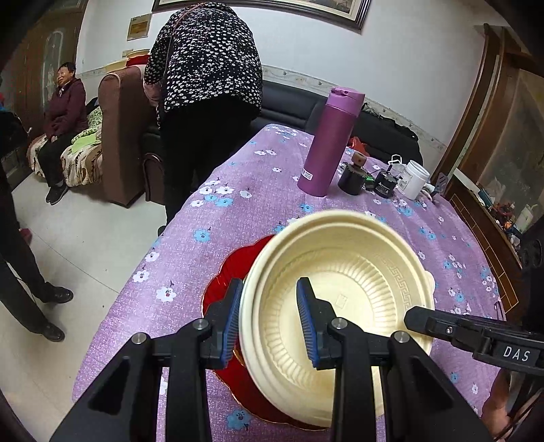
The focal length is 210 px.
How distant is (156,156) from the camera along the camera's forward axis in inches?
43.65

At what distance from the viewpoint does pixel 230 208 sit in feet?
1.005

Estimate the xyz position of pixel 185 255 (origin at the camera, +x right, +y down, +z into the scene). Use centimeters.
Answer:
(-10.1, 3.1, 23.0)

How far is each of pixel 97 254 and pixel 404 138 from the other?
235.6 centimetres

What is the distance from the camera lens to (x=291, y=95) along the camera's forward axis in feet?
4.356

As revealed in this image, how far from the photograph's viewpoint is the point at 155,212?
50.32 inches

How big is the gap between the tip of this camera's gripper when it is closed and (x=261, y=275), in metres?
0.017

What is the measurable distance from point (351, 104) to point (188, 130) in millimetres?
539

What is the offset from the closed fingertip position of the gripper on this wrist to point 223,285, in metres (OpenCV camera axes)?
(-0.043, 0.016, 0.051)

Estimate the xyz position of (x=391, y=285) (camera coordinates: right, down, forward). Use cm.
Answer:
(10.5, 4.9, 15.7)

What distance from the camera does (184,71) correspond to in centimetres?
46.9

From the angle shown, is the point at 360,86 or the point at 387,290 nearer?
the point at 387,290

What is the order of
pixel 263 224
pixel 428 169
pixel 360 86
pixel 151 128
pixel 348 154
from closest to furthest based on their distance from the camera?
1. pixel 263 224
2. pixel 348 154
3. pixel 151 128
4. pixel 360 86
5. pixel 428 169

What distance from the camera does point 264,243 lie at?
22.7 centimetres

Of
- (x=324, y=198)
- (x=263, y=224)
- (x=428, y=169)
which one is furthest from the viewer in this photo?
(x=428, y=169)

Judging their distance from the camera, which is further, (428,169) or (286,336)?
(428,169)

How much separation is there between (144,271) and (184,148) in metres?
0.606

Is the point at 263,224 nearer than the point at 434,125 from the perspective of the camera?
Yes

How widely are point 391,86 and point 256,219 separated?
1836 millimetres

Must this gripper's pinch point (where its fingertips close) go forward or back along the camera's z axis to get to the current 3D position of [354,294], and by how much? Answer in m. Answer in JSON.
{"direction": "forward", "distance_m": 0.033}

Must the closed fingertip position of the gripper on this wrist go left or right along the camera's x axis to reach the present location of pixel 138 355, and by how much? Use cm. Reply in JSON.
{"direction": "left", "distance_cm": 5.0}

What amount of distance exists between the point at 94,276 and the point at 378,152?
2082 mm

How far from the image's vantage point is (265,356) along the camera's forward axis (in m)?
0.094

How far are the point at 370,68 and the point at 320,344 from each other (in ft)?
6.349

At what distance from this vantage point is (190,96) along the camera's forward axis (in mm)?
512

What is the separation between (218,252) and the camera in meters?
0.247

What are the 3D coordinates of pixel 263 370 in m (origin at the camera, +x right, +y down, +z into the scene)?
(-0.004, 0.070, 0.086)
